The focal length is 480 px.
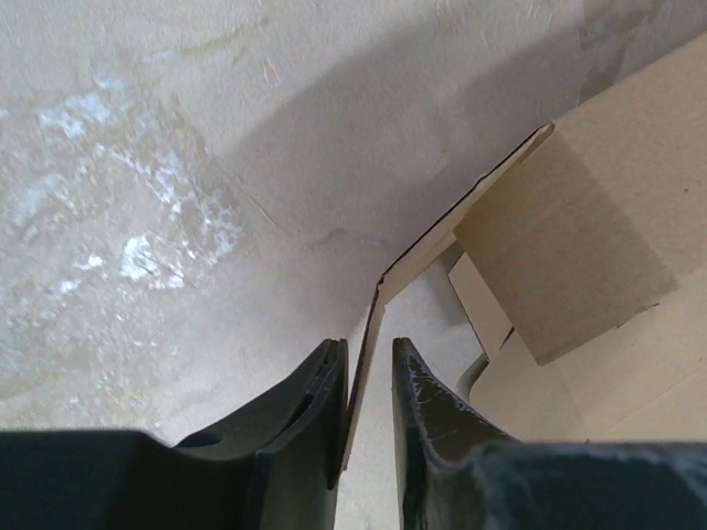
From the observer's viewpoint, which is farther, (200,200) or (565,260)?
(200,200)

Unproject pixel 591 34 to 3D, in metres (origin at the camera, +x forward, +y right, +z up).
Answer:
(0.188, 0.098, 0.095)

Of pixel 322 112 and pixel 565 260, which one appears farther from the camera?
pixel 322 112

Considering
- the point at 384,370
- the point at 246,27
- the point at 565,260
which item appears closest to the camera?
the point at 565,260

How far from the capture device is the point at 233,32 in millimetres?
167

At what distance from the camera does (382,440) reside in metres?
0.22

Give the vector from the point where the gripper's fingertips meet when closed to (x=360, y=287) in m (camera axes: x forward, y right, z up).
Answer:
(0.051, -0.002, 0.017)

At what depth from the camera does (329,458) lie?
0.330 ft

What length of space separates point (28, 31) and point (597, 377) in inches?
10.83

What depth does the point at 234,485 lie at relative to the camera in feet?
0.15

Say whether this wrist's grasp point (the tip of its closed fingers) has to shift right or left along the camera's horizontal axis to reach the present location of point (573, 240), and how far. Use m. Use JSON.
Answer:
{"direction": "right", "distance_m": 0.064}

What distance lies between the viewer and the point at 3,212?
170 millimetres

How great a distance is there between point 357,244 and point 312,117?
52 millimetres

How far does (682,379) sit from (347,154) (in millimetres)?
221

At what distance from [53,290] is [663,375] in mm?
288

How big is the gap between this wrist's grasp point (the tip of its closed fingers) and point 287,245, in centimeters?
6.2

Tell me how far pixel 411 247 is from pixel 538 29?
10.1 cm

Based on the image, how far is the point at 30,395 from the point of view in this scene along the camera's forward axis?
0.19m

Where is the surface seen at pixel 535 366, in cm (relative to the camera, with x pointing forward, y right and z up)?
(22.6, 8.9, -5.0)

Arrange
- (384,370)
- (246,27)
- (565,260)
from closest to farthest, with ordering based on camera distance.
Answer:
(565,260) → (246,27) → (384,370)

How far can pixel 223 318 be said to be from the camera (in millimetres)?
193

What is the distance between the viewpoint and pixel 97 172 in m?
0.17

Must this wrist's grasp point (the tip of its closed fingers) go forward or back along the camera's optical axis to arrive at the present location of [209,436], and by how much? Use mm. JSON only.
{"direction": "back", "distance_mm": 72}

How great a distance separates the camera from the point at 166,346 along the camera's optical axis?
7.55 inches

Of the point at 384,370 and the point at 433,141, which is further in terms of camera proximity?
the point at 384,370

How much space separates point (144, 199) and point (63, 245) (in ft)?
0.11

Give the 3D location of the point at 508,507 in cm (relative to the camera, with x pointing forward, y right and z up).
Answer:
(2.9, 1.0, -1.5)
